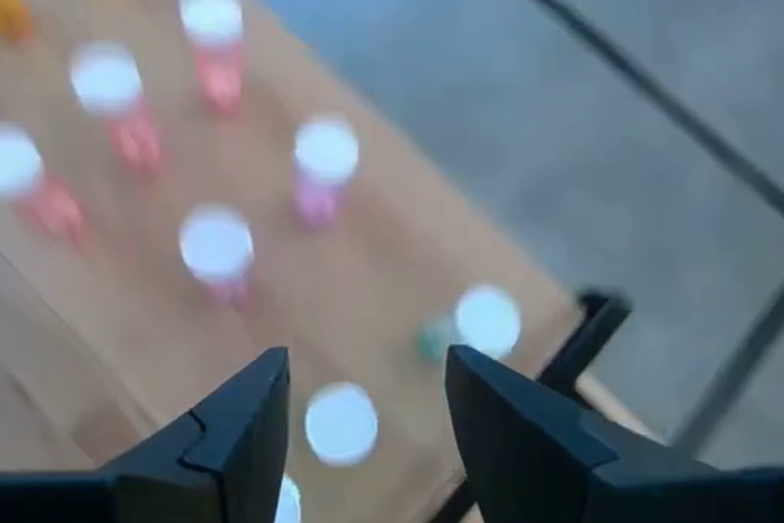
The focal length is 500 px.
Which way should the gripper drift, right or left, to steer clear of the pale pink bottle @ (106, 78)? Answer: Right.
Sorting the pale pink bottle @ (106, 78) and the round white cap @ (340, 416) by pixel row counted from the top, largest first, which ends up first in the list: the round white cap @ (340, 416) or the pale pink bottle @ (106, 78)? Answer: The round white cap.
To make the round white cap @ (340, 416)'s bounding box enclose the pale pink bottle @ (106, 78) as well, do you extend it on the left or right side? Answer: Left.
